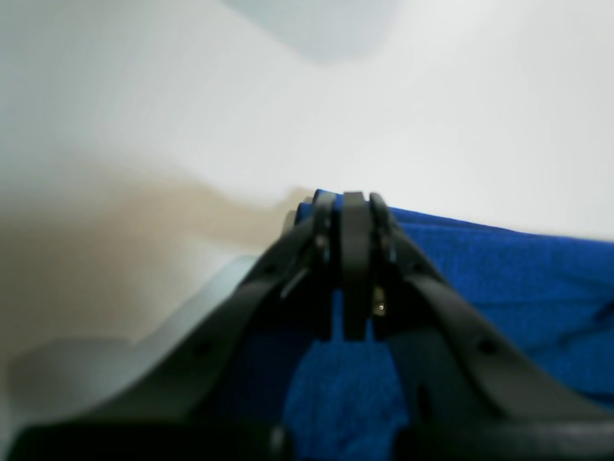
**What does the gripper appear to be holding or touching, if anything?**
Blue cloth, at its fingertips

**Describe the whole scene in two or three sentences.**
A dark gripper reaches in from the bottom of the view, with its fingertips close together at a piece of blue cloth. The cloth lies on a pale, plain surface. Soft shadows fall across the surface, mostly on the left.

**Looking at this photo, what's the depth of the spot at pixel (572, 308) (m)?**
about 0.184m

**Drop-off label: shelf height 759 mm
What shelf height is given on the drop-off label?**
The label gives a shelf height of 759 mm.

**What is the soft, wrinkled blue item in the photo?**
A piece of blue fabric

